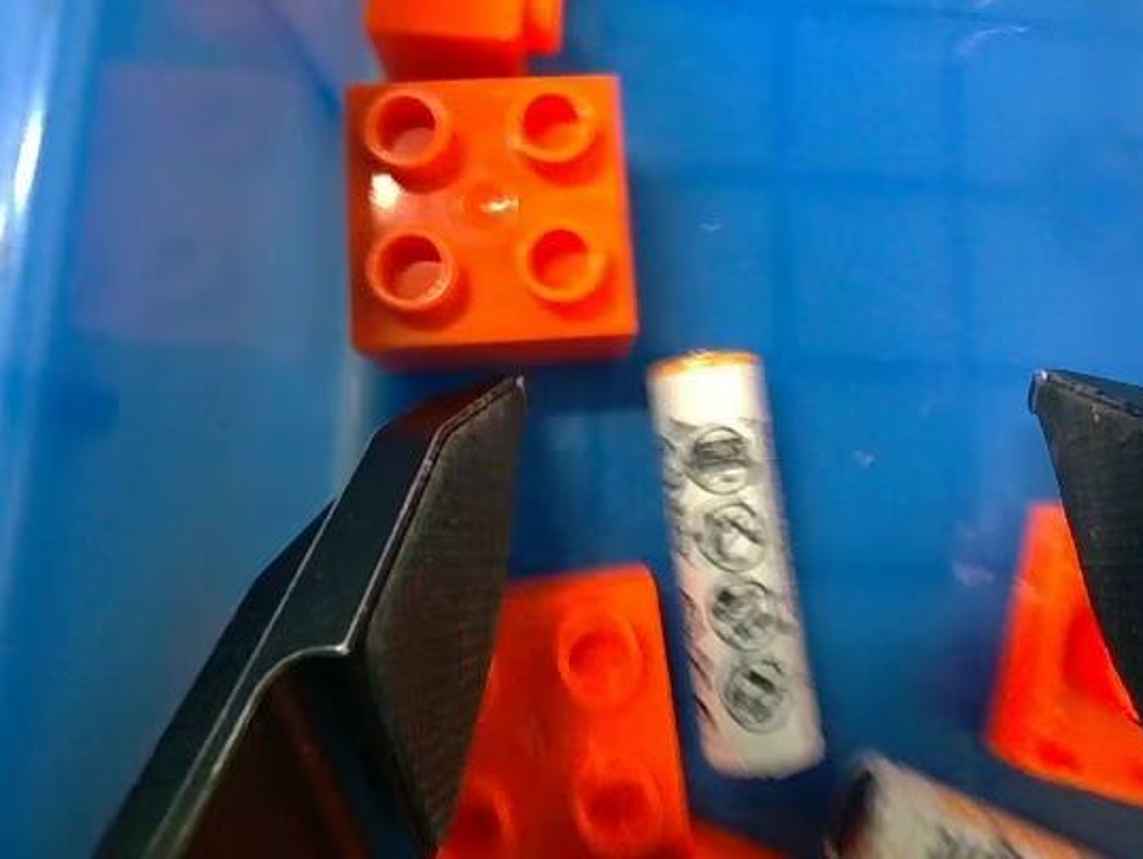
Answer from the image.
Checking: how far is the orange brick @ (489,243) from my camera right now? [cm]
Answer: 9.4 centimeters
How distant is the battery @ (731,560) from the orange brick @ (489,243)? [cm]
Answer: 4.6 centimeters
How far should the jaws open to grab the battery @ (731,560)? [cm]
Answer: 1.3 centimeters
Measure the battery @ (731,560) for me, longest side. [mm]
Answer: 50 millimeters
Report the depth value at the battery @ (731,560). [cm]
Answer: 9.9 centimeters
